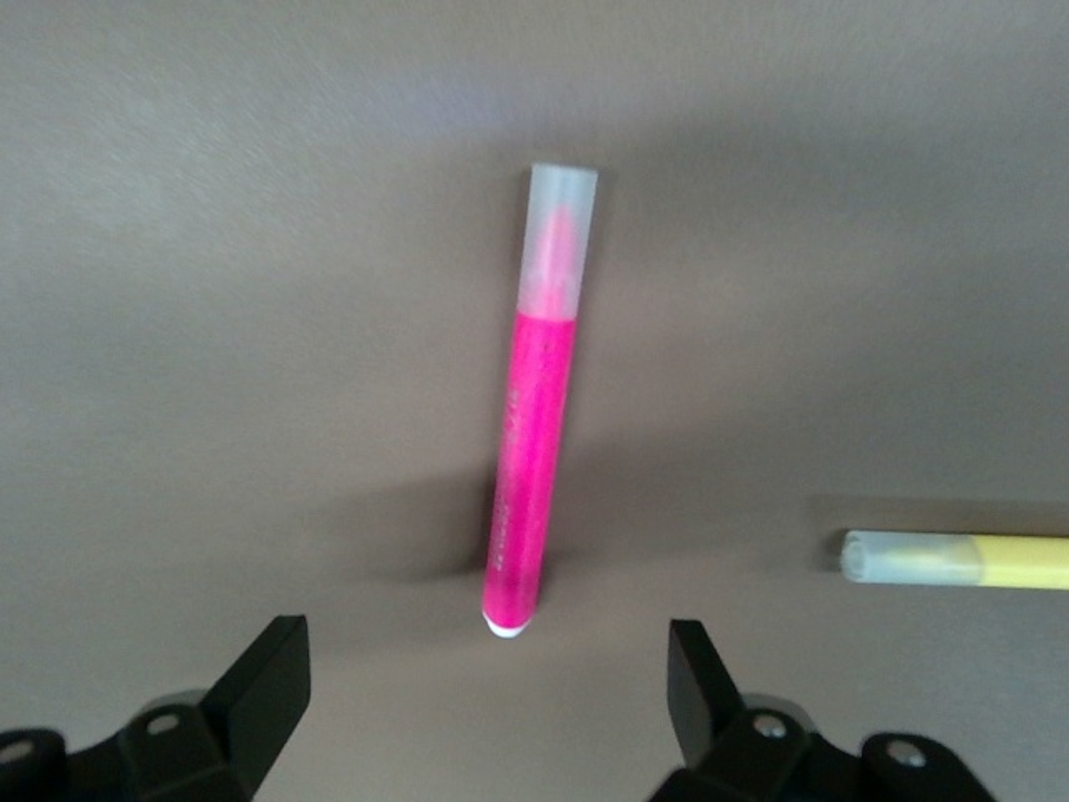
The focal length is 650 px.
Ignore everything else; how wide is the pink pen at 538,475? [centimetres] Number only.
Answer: 1.6
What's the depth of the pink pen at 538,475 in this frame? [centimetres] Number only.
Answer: 17.3
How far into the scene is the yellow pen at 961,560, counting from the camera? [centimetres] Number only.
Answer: 18.9
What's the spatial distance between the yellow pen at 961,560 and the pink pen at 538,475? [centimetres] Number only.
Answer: 12.9
